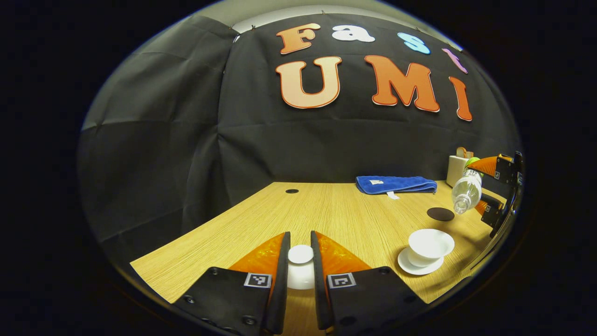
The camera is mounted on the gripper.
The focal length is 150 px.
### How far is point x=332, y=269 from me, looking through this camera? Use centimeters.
The camera is 8.0 centimeters from point x=332, y=269.

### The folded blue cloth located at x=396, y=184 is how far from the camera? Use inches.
Close to 20.1 inches.

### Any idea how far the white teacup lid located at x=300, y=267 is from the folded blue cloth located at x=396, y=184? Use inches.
Roughly 22.8 inches in a straight line.

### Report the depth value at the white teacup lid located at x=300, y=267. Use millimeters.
Roughly 89 millimeters from the viewpoint.

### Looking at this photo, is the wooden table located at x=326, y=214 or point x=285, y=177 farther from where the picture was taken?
Point x=285, y=177 is the more distant one.

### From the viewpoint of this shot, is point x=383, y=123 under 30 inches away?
Yes

